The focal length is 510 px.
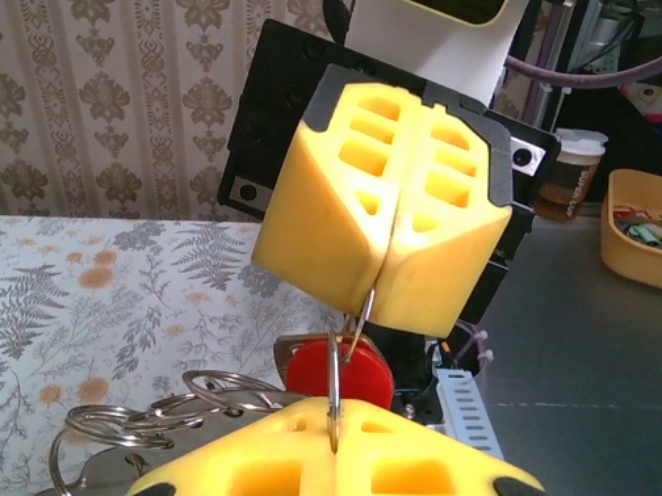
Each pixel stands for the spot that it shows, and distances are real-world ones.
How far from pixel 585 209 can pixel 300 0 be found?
565 mm

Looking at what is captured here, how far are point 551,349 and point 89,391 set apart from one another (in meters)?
0.504

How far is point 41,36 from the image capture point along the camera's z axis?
64.6 centimetres

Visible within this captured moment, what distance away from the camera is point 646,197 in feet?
2.783

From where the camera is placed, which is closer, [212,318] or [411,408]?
[411,408]

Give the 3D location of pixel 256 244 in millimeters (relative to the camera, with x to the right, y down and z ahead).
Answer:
(-17, -1, 114)

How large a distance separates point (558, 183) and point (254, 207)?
737 mm

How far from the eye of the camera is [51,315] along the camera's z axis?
576 millimetres

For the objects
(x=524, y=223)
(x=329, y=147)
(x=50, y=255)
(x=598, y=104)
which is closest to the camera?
(x=329, y=147)

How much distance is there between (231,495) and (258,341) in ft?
1.673

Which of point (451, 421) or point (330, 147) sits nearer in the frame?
point (330, 147)

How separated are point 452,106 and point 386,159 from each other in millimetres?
41

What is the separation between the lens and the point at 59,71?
67.3 centimetres

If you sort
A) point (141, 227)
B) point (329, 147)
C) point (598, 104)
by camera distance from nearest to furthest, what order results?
point (329, 147)
point (141, 227)
point (598, 104)

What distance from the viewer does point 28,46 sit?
25.67 inches

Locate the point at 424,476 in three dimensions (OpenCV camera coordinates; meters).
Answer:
(0.013, 0.033, 0.074)

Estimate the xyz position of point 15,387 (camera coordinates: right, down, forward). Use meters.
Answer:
(-0.310, 0.137, 0.495)

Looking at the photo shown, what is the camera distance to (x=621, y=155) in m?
1.029

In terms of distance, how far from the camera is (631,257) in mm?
692

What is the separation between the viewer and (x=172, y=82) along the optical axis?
692 millimetres

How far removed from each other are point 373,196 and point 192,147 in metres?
0.701

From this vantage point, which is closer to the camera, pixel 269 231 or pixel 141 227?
pixel 269 231

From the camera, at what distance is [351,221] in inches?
3.65
